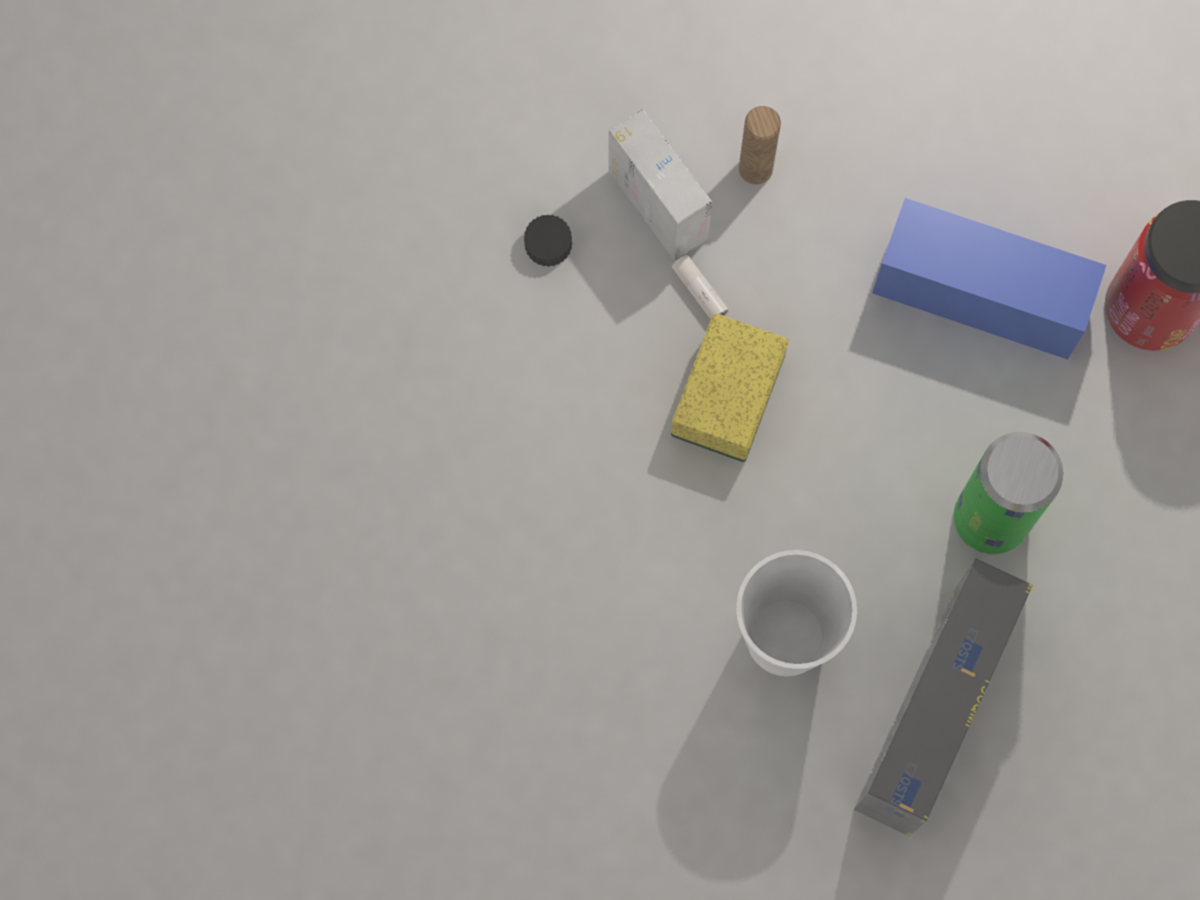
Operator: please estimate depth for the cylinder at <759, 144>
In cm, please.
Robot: Approximately 165 cm
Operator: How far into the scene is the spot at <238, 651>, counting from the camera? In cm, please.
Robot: Approximately 164 cm
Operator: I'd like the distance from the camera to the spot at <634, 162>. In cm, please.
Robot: Approximately 165 cm
